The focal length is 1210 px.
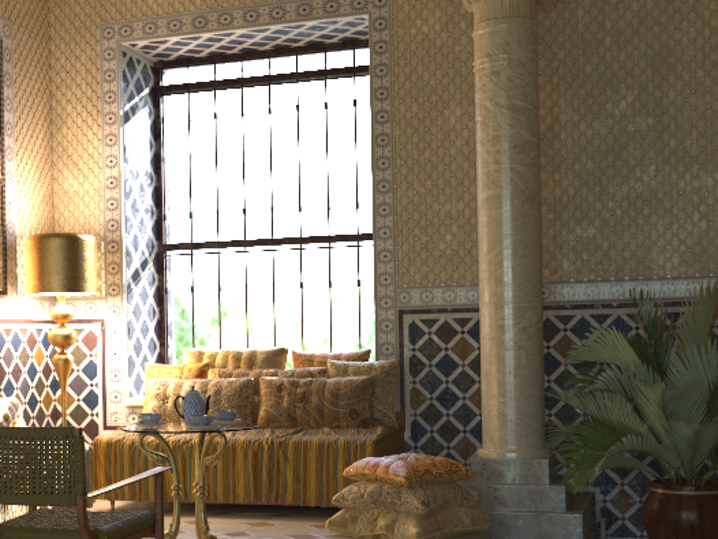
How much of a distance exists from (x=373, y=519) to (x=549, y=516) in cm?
169

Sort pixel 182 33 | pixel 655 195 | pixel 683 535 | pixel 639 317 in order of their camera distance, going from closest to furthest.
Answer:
pixel 683 535, pixel 639 317, pixel 655 195, pixel 182 33

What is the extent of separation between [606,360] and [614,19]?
11.1 feet

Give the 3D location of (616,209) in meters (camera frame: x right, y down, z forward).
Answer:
(2.43, -0.56, 11.91)

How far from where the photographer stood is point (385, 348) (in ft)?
40.6

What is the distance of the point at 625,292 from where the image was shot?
11.8m

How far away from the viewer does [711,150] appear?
11.7m

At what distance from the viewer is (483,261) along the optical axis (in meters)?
11.3

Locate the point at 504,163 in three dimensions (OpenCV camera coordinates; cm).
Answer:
(130, -96, 1125)

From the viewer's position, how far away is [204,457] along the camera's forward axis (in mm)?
9292

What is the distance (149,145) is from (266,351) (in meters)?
3.11

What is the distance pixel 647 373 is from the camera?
33.3 feet

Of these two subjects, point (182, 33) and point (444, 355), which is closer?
point (444, 355)

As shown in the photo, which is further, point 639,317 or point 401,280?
point 401,280

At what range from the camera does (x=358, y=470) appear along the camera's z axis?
33.3 ft

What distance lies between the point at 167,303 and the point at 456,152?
3975mm

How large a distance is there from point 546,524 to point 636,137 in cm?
382

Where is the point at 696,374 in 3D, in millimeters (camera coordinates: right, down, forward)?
(2724, 863, 10120)

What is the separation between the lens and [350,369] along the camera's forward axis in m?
12.0

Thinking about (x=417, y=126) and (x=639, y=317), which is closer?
(x=639, y=317)

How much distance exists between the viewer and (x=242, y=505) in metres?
12.0

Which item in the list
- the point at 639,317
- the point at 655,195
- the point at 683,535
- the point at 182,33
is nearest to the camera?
the point at 683,535

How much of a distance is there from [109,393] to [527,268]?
4.85m
